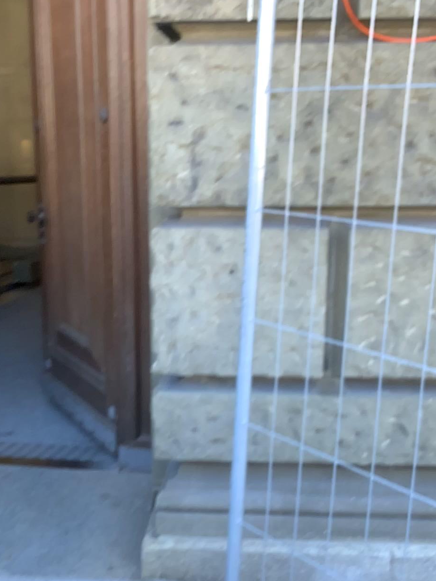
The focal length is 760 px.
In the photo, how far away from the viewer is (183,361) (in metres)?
2.30

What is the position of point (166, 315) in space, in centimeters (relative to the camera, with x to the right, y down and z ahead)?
(-16, 8, 229)

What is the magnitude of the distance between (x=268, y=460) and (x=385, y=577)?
1.59 feet

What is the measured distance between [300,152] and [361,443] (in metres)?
0.90

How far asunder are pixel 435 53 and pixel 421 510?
53.3 inches

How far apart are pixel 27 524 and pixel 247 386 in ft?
3.54

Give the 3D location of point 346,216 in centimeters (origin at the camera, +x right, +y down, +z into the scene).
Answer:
(37, -21, 220)

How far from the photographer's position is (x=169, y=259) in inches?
88.5

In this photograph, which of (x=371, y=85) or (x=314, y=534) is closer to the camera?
(x=371, y=85)

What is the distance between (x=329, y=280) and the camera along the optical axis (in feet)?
7.33

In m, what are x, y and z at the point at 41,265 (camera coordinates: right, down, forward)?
(-0.93, -0.13, 4.01)

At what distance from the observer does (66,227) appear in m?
3.78

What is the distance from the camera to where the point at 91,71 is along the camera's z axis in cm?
316

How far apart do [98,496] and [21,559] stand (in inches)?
19.1

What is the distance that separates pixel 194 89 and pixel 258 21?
0.35 metres

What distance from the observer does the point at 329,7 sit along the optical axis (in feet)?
6.91

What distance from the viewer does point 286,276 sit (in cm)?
226

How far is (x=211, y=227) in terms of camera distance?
224 cm

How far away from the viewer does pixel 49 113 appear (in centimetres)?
378
